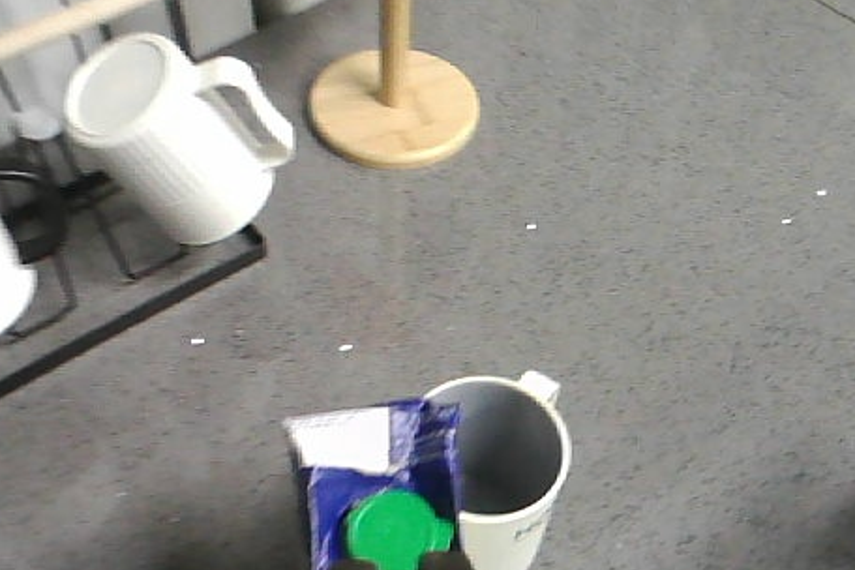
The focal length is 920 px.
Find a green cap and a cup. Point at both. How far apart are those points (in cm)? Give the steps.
Green cap: pixel (392, 527), depth ≈ 31.4 cm
Cup: pixel (509, 439), depth ≈ 49.3 cm
Gap across the image ≈ 6.0 cm
Depth gap = 49.3 - 31.4 = 17.9 cm
Total distance = sqrt(gap across the image^2 + depth gap^2) = sqrt(6.0^2 + 17.9^2) = 18.9 cm
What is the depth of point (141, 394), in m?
0.57
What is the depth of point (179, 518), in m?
0.53
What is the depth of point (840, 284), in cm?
60.8
